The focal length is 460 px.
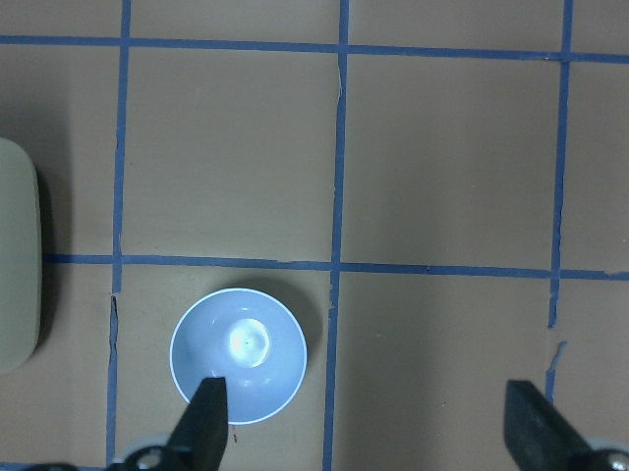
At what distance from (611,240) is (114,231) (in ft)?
1.800

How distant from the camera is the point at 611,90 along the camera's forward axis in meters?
0.496

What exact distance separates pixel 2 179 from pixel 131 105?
15.0 cm

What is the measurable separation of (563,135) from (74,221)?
0.549 metres

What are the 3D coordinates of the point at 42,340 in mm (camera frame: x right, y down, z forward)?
(-309, 117, 512)

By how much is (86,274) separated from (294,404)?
27.4 cm

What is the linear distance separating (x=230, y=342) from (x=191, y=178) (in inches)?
7.38

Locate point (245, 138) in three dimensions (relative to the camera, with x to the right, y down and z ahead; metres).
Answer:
(-0.079, -0.109, 0.505)

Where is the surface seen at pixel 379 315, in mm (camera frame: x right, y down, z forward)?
(70, 86, 504)

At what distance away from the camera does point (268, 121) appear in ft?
1.654

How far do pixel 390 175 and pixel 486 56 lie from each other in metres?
0.167

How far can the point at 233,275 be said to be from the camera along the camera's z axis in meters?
0.508

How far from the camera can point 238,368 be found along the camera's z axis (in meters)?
0.500

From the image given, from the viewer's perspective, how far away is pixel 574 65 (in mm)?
496

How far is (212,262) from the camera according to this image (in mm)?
508

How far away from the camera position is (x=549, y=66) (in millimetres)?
497

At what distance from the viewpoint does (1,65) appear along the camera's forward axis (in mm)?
509

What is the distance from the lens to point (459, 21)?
1.634ft
